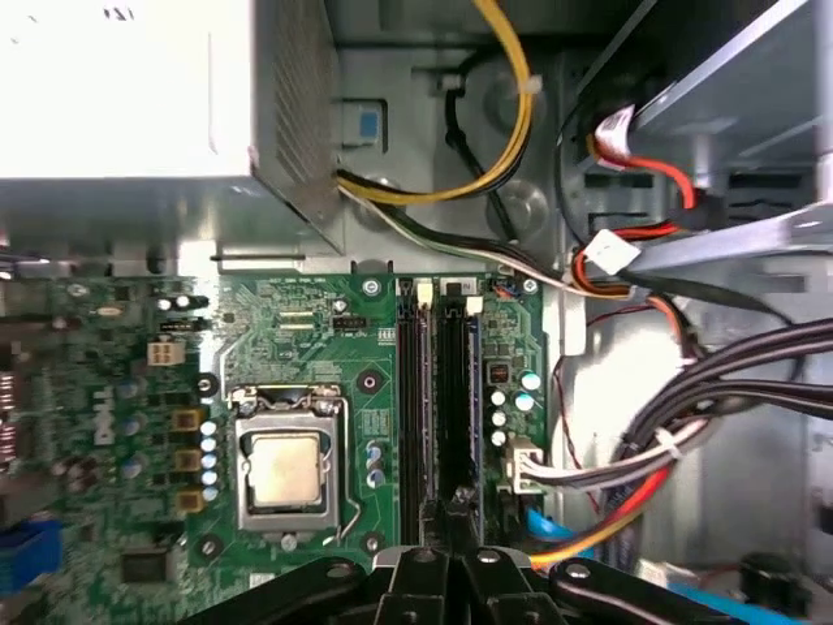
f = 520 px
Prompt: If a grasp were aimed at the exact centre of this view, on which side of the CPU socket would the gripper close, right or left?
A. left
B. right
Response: B. right

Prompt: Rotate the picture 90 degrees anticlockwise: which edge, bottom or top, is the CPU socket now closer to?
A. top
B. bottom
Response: B. bottom

